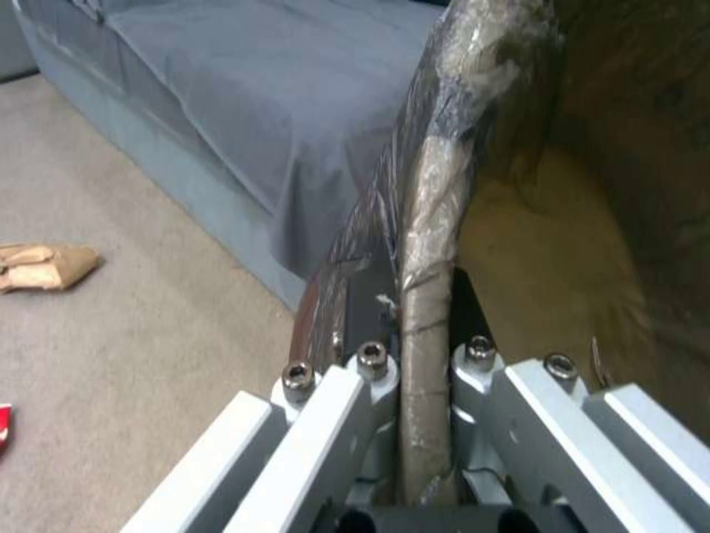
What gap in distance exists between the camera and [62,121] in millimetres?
1139

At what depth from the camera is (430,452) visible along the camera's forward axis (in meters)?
0.087

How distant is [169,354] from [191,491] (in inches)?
24.54

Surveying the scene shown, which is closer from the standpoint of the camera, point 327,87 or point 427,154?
point 427,154

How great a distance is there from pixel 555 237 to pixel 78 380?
2.260ft

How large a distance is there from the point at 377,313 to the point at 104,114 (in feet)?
3.776

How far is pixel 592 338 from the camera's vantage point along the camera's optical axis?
0.204 m

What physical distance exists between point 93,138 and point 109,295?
0.593 meters

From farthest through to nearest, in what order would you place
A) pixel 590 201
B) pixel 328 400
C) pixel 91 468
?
1. pixel 91 468
2. pixel 590 201
3. pixel 328 400

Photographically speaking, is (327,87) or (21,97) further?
(21,97)

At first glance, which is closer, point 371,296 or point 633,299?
point 371,296

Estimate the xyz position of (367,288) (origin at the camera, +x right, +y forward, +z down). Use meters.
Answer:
(0.004, 0.118, 0.004)

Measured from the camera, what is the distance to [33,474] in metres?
0.489

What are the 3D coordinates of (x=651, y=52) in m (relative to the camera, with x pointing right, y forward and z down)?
(0.123, 0.149, -0.068)

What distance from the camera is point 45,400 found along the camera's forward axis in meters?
0.557

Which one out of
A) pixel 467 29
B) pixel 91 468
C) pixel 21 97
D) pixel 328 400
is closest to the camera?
pixel 328 400

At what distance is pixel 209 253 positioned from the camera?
767 millimetres

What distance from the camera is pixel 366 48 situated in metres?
0.600

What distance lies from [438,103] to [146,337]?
672 mm

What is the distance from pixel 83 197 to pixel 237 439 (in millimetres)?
1061

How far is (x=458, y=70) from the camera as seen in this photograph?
4.02 inches

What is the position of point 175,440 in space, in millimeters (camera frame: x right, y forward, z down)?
(-258, 523, 185)

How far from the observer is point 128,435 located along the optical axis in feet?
1.725
